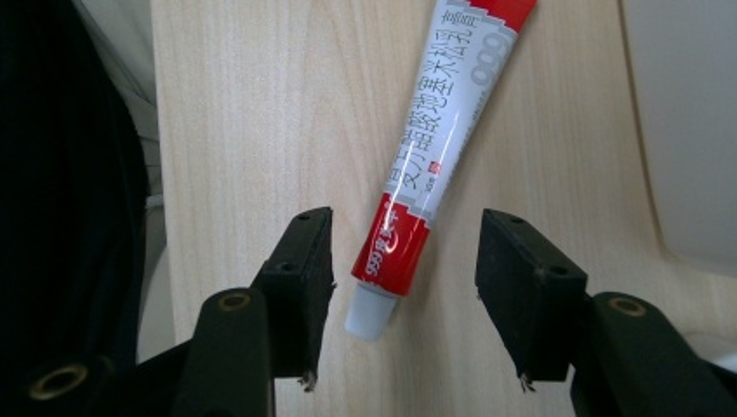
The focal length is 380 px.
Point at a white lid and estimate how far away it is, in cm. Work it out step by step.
Pixel: (372, 306)
Edge pixels: (351, 305), (386, 320)
Size in the image = sqrt((386 - 351)**2 + (320 - 305)**2) = 38 px
Real size ~ 1.3 cm
Depth = focal length * real size / size in the image = 380 * 1.3 / 38 = 13.0 cm
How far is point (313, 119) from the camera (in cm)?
14.7
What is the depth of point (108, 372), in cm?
5.4
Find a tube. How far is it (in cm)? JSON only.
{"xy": [477, 25], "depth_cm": 12.6}
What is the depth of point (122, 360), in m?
0.233
